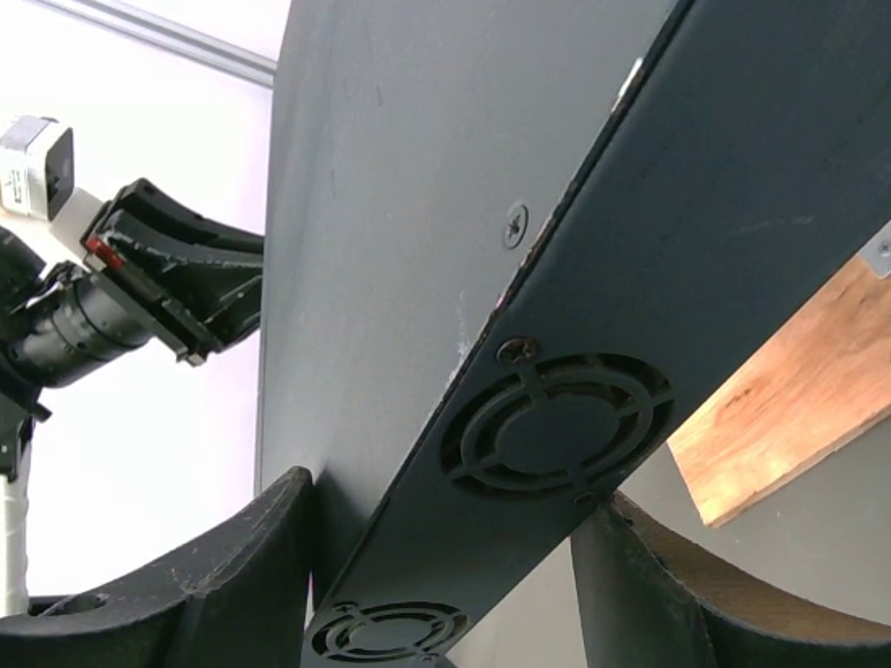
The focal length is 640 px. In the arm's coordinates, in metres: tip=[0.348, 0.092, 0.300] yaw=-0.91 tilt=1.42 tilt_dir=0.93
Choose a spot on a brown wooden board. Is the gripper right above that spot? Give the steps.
Brown wooden board: at (872, 340)
Spot straight below the gripper: (451, 479)
Gap right in the picture ≈ -0.018 m (measured parallel to the ground, though from here the point appears right of the landing spot)
Gap up in the picture ≈ 0.118 m
Picture right, in the arm's axes = (cos(yaw), sin(yaw)) = (cos(-0.91), sin(-0.91)) = (0.614, -0.790)
Picture up, in the arm's axes = (-sin(yaw), cos(yaw)) = (0.790, 0.614)
Move = gap right · picture right + gap up · picture up = -0.018 · (0.614, -0.790) + 0.118 · (0.790, 0.614) = (0.082, 0.087) m
Target = tip + move = (0.348, 0.092) + (0.082, 0.087) = (0.430, 0.179) m
Length of the move = √(0.082² + 0.087²) = 0.120 m
Lined up (within 0.02 m)? 0.120 ≥ 0.02, so no
